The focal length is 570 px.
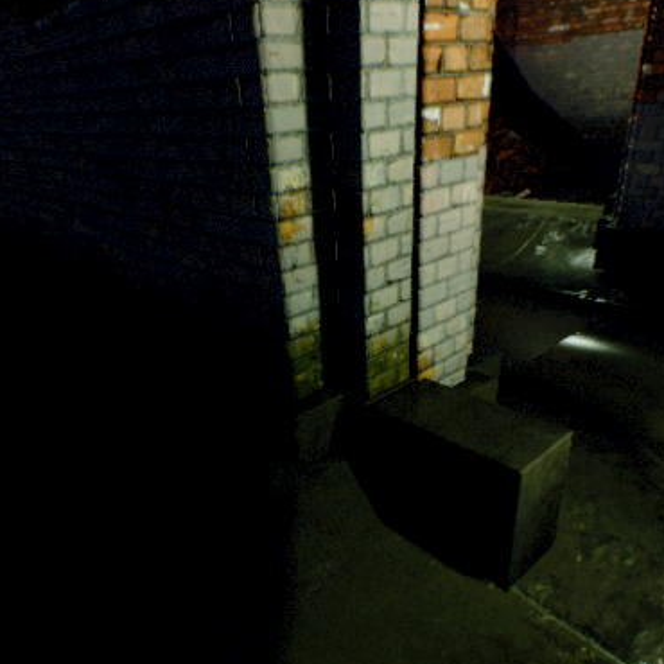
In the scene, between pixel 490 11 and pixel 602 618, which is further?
pixel 490 11

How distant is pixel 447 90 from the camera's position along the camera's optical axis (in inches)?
86.0

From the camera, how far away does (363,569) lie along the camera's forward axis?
6.71 feet

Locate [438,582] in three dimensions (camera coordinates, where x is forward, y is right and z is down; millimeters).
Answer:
(2066, 405, 949)

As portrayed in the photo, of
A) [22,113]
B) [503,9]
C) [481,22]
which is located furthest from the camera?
[503,9]

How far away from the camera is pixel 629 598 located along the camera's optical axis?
203 cm

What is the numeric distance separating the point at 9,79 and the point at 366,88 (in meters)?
2.69

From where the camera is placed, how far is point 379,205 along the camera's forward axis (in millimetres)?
2143

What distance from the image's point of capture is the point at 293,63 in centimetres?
201

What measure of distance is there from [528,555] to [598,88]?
10.7 meters

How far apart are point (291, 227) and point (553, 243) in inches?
186

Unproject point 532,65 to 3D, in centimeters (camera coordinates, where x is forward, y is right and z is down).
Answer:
(1149, 374, -488)

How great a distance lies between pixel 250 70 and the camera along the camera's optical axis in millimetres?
1988

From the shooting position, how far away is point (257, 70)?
1.96m

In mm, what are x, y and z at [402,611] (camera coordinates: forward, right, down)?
(1948, 256, 1003)

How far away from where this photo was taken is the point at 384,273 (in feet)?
7.40

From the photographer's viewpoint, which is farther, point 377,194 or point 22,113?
point 22,113

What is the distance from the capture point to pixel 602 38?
10.5 meters

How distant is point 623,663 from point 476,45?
221cm

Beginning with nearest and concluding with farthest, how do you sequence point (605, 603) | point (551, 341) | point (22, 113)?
1. point (605, 603)
2. point (22, 113)
3. point (551, 341)

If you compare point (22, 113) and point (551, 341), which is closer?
point (22, 113)

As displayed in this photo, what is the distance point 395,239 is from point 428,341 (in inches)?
19.2

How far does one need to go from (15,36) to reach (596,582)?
154 inches
